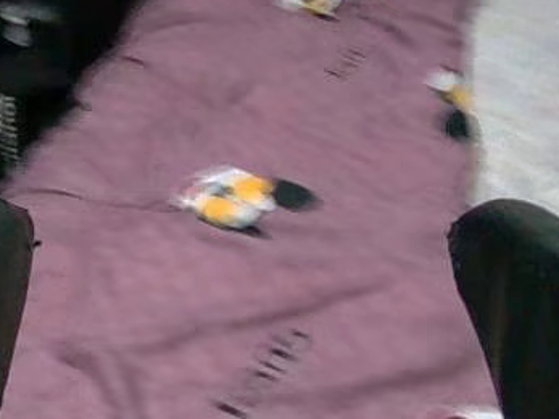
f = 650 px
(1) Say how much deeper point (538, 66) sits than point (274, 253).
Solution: About 314 millimetres
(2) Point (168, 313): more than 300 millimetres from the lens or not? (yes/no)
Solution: Yes
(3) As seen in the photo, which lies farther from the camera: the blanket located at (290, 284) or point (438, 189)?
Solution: Point (438, 189)
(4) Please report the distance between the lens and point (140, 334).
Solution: About 522 millimetres
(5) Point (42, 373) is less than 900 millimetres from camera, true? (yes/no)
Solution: Yes
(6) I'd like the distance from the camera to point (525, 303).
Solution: About 87 millimetres
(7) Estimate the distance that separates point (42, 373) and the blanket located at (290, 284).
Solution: About 213 millimetres
